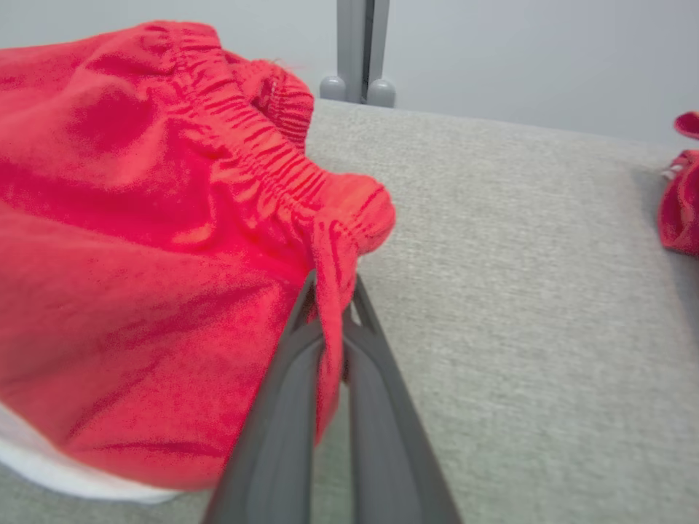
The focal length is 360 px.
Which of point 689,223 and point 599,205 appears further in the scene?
point 599,205

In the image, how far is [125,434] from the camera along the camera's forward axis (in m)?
0.101

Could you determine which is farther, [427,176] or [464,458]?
[427,176]

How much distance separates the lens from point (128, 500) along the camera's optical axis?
3.72 inches

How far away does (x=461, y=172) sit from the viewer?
193 millimetres

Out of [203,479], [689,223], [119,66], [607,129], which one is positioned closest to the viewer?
[203,479]

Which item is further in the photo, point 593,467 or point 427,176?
point 427,176

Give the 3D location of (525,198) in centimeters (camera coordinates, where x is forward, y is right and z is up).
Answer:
(18.0, 8.7, 3.2)

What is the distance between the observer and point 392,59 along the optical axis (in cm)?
47.1

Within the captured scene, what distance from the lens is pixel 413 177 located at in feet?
0.614

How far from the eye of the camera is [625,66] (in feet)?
1.373

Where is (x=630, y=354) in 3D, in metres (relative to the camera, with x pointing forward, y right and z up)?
(0.129, 0.100, -0.033)

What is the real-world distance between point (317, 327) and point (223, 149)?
0.082 metres

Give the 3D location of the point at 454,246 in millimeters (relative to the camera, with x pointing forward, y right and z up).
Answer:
(157, 45, 7)

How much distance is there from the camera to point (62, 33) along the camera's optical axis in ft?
1.720

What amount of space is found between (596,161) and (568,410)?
16.1 centimetres

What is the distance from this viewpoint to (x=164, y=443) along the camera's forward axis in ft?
0.334

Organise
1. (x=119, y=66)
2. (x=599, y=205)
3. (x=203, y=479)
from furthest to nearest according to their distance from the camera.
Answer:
1. (x=599, y=205)
2. (x=119, y=66)
3. (x=203, y=479)

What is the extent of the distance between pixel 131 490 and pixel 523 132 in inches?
10.51

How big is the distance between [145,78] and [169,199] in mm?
50

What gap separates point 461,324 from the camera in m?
0.132

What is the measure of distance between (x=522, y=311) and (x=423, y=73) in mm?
436

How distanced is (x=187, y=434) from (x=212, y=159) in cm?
9.4
